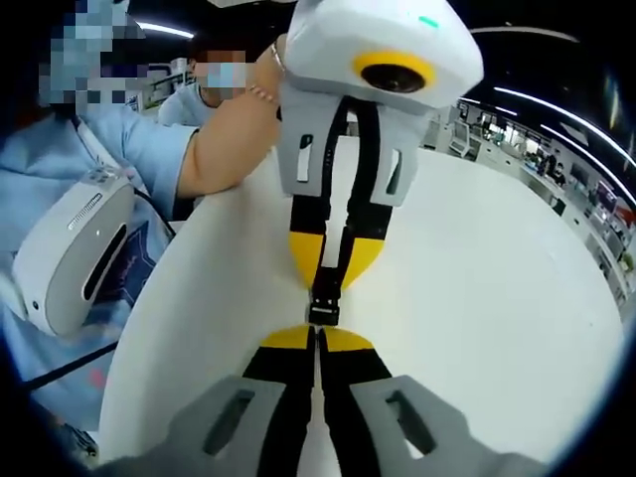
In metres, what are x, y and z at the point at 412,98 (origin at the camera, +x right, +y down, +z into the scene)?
(0.041, -0.059, 0.068)

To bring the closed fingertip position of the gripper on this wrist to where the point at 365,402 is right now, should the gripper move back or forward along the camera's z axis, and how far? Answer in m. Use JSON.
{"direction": "back", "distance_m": 0.077}

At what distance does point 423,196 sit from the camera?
312 millimetres

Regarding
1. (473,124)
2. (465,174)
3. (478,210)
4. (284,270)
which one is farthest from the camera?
(473,124)

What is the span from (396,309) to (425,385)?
66mm

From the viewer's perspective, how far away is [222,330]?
0.419 ft

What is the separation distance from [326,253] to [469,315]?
0.148 meters

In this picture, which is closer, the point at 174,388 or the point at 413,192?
the point at 174,388

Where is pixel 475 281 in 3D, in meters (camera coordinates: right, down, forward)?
(0.166, 0.047, 0.170)

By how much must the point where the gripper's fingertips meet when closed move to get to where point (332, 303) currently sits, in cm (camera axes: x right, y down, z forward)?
(-0.1, -0.9, 1.4)

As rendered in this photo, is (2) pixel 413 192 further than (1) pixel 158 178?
Yes

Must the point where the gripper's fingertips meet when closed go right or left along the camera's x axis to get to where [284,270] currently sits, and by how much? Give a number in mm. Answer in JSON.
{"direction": "left", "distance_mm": 39}

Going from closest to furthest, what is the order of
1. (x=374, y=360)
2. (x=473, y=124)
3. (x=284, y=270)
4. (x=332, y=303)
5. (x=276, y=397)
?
(x=276, y=397)
(x=374, y=360)
(x=332, y=303)
(x=284, y=270)
(x=473, y=124)

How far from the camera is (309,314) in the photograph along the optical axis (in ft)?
0.447

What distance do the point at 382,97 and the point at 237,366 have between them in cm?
17.0

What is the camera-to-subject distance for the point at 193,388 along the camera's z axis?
90 mm

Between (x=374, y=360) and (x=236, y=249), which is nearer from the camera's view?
(x=374, y=360)

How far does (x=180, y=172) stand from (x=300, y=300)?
0.757 ft

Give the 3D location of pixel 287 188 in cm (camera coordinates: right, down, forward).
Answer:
(-1.7, -2.8, 11.7)

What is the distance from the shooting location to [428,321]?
0.140m

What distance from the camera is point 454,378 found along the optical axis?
9.9 cm

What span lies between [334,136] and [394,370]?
150mm

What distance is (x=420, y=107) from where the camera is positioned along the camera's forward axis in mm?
76

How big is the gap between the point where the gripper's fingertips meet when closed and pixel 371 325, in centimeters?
3.1

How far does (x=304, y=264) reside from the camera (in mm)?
141

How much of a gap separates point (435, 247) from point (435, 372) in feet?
0.466

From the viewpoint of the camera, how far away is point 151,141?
0.659 ft
